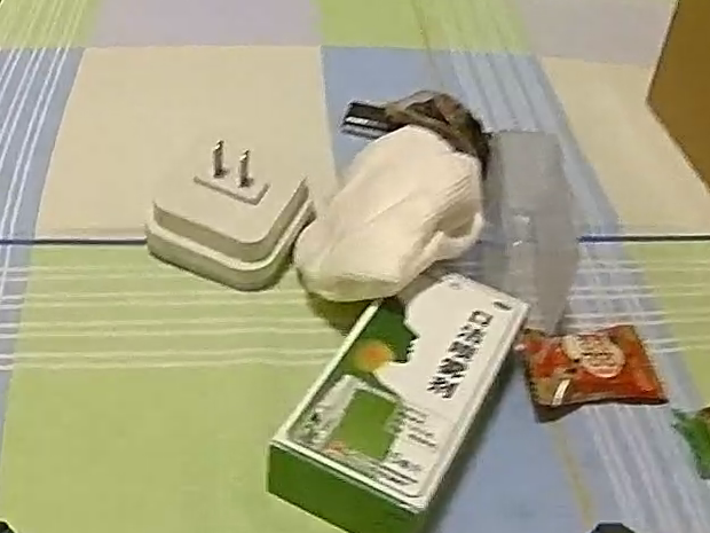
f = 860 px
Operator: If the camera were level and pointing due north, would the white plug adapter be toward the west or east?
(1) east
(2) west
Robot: (2) west
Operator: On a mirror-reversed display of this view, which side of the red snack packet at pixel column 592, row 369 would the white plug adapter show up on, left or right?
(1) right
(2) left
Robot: (1) right
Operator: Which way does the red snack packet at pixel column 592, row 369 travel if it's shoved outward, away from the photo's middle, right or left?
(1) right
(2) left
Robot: (1) right
